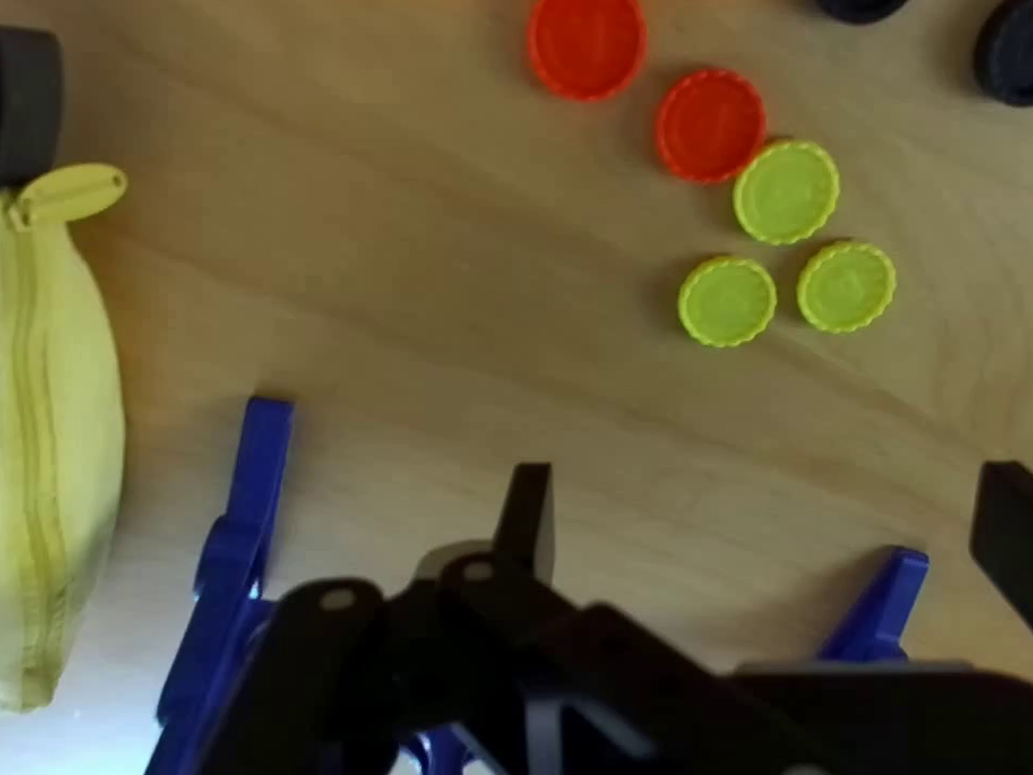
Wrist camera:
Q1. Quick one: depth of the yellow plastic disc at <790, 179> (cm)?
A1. around 23.5 centimeters

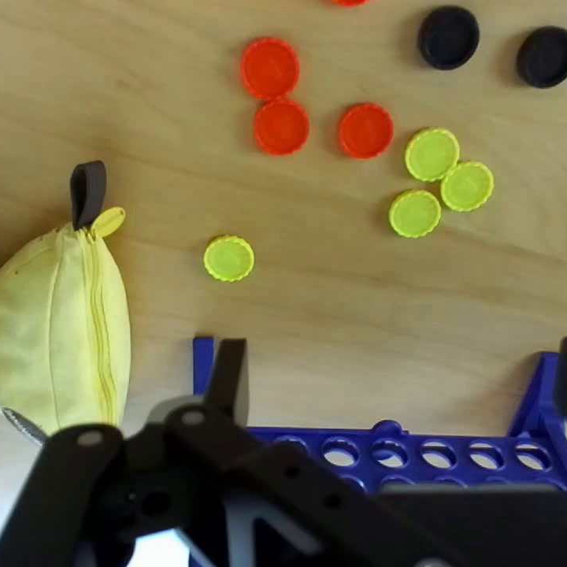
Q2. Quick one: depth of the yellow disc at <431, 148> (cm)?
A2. around 33.7 centimeters

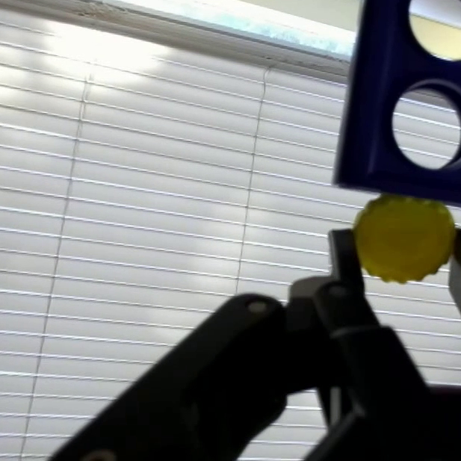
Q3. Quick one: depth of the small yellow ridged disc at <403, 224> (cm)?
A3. around 15.8 centimeters

